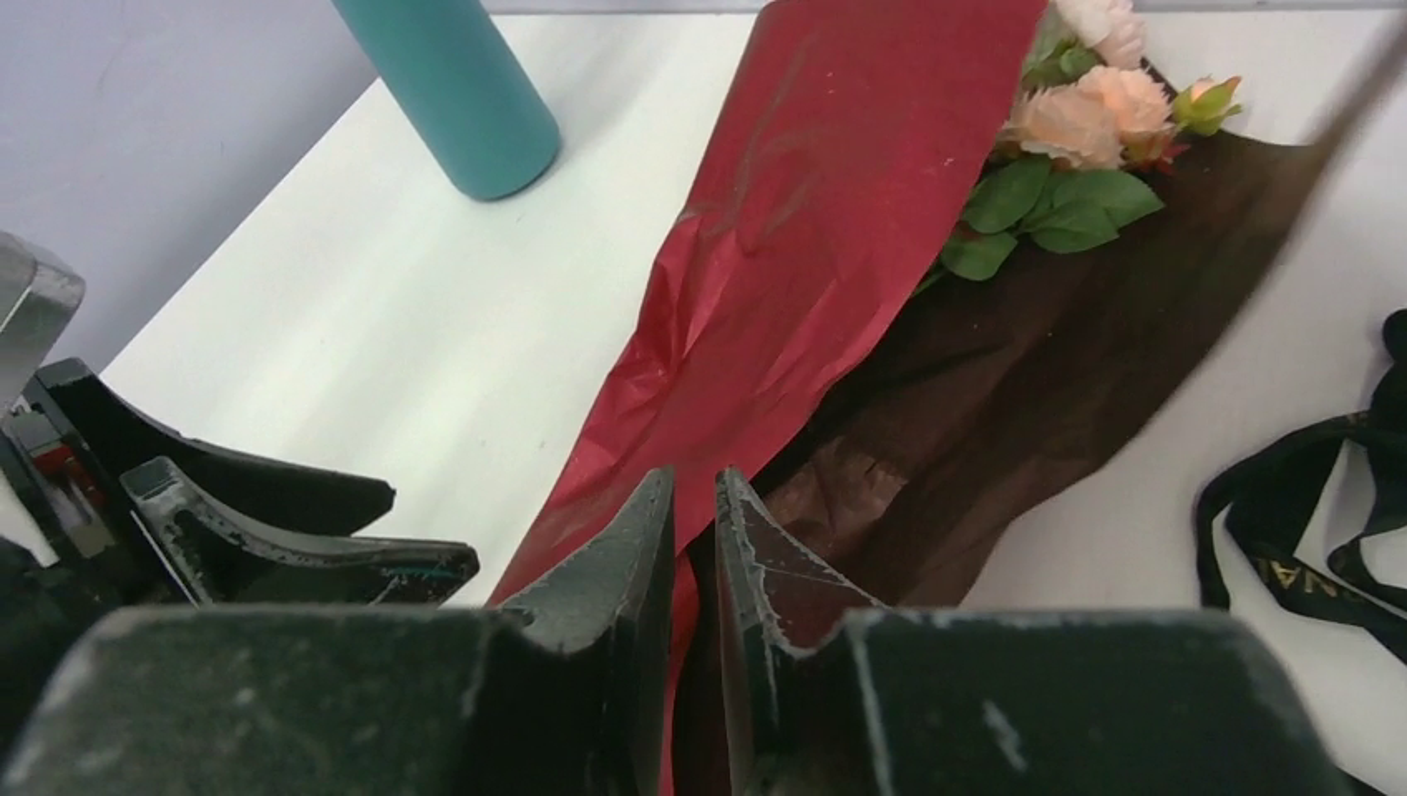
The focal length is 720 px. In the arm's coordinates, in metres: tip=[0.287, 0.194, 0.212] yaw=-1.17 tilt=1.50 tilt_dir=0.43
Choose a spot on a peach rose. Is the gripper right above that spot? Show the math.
Peach rose: at (1062, 128)
Spot straight below the gripper: (840, 690)
Gap right in the image ≈ 0.151 m
Gap up in the image ≈ 0.253 m
Image right, in the arm's axes = (cos(yaw), sin(yaw)) = (cos(-1.17), sin(-1.17)) = (0.390, -0.921)
Image up, in the arm's axes = (-sin(yaw), cos(yaw)) = (0.921, 0.390)
Move = gap right × image right + gap up × image up = 0.151 × (0.390, -0.921) + 0.253 × (0.921, 0.390) = (0.292, -0.040) m
Goal = tip + move = (0.287, 0.194) + (0.292, -0.040) = (0.579, 0.154) m
Length of the move = √(0.292² + (-0.040)²) = 0.295 m
Lined up (within 0.02 m)? 0.295 ≥ 0.02, so no
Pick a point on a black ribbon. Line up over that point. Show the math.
Black ribbon: at (1268, 488)
Spot straight below the gripper: (840, 690)
Gap right in the image ≈ 0.183 m
Gap up in the image ≈ 0.065 m
Image right, in the arm's axes = (cos(yaw), sin(yaw)) = (cos(-1.17), sin(-1.17)) = (0.390, -0.921)
Image up, in the arm's axes = (-sin(yaw), cos(yaw)) = (0.921, 0.390)
Move = gap right × image right + gap up × image up = 0.183 × (0.390, -0.921) + 0.065 × (0.921, 0.390) = (0.131, -0.143) m
Goal = tip + move = (0.287, 0.194) + (0.131, -0.143) = (0.418, 0.051) m
Length of the move = √(0.131² + (-0.143)²) = 0.194 m
Lined up before the move (within 0.02 m)? 0.194 ≥ 0.02, so no
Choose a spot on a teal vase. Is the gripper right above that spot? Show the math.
Teal vase: at (432, 42)
Spot straight below the gripper: (840, 690)
Gap right in the image ≈ -0.205 m
Gap up in the image ≈ 0.392 m
Image right, in the arm's axes = (cos(yaw), sin(yaw)) = (cos(-1.17), sin(-1.17)) = (0.390, -0.921)
Image up, in the arm's axes = (-sin(yaw), cos(yaw)) = (0.921, 0.390)
Move = gap right × image right + gap up × image up = -0.205 × (0.390, -0.921) + 0.392 × (0.921, 0.390) = (0.281, 0.342) m
Goal = tip + move = (0.287, 0.194) + (0.281, 0.342) = (0.568, 0.536) m
Length of the move = √(0.281² + 0.342²) = 0.443 m
Lined up (within 0.02 m)? 0.443 ≥ 0.02, so no
